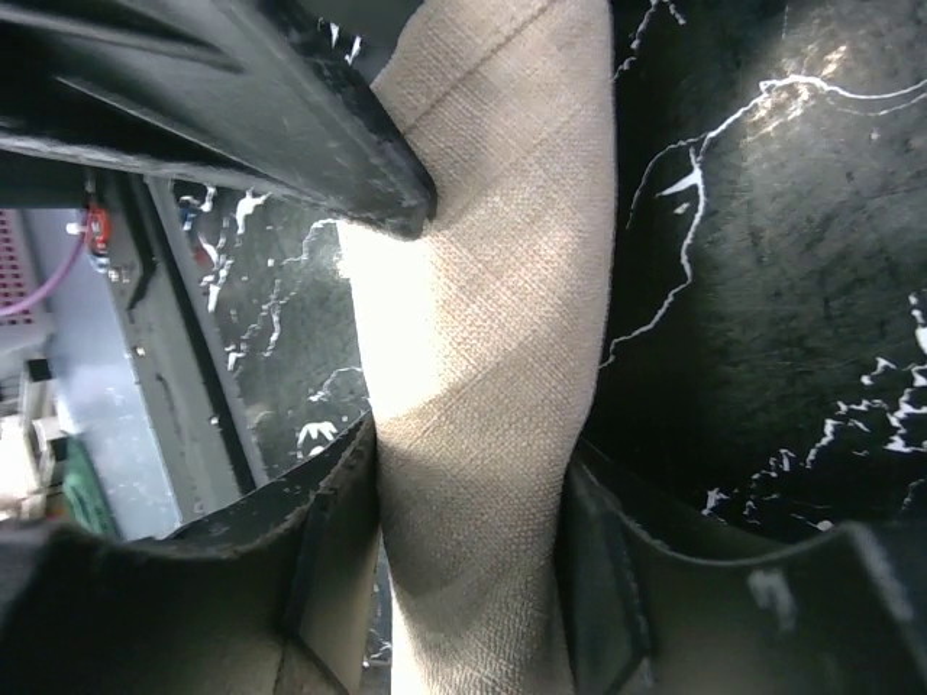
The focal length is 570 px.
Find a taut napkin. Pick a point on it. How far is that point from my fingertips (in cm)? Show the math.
Where the fingertips would meet: pixel (462, 427), depth ≈ 14.9 cm
Taut napkin: pixel (485, 288), depth ≈ 10.2 cm
Forward = object depth - fingertip depth = 10.2 - 14.9 = -4.7 cm
Right of the fingertips ≈ 0.5 cm
Down from the fingertips ≈ -3.1 cm
Total distance = sqrt(forward^2 + right^2 + down^2) = sqrt((-4.7)^2 + 0.5^2 + (-3.1)^2) = 5.7 cm
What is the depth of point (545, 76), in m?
0.097
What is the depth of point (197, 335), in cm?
33.1
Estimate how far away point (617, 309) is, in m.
0.132
